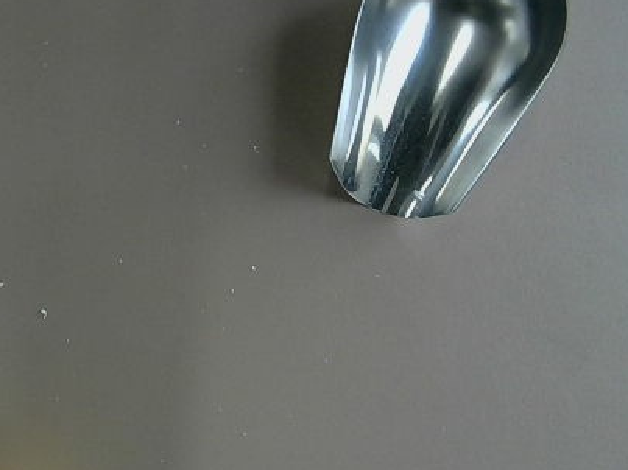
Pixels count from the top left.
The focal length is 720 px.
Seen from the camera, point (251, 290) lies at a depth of 38.4 centimetres.
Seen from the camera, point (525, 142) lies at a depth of 39.1 centimetres.
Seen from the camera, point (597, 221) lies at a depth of 39.2 centimetres.
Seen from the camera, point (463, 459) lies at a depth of 38.9 centimetres.
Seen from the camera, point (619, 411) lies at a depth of 39.2 centimetres.
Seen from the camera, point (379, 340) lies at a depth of 38.7 centimetres.
